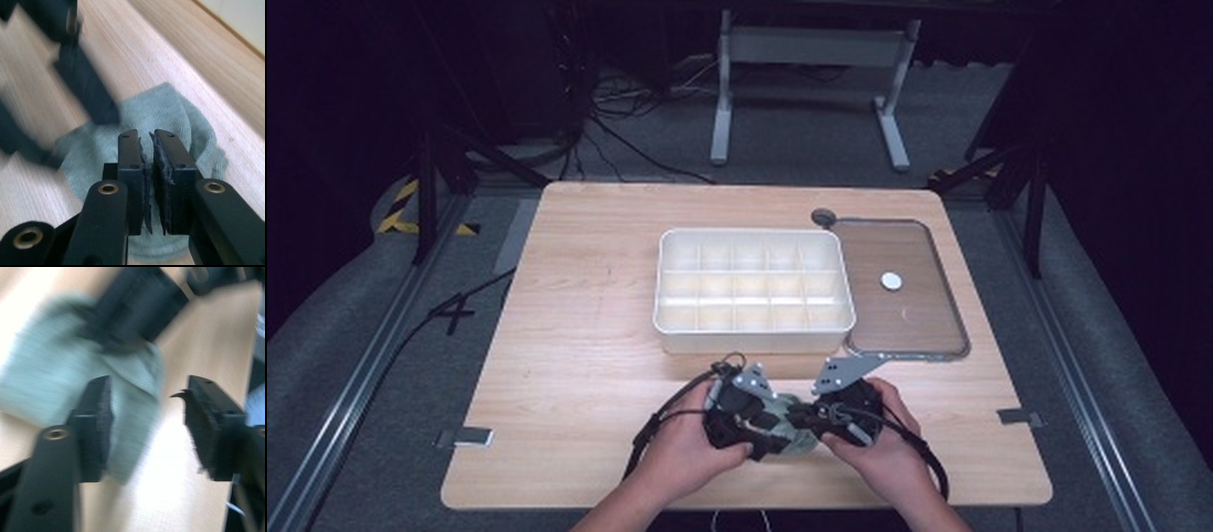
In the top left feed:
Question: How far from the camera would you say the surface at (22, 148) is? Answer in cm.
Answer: 8.7

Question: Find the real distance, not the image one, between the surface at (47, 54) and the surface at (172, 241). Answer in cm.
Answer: 16.7

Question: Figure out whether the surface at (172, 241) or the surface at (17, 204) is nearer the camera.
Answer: surface at (172, 241)

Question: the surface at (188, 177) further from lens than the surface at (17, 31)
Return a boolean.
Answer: false

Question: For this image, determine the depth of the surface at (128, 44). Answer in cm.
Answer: 19.1

